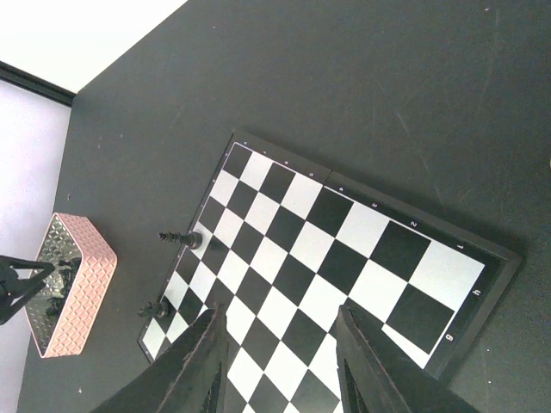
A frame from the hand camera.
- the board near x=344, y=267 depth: 25 centimeters.
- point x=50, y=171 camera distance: 80 centimeters.
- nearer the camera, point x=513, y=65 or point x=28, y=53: Point x=513, y=65.
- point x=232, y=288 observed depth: 32 centimeters.
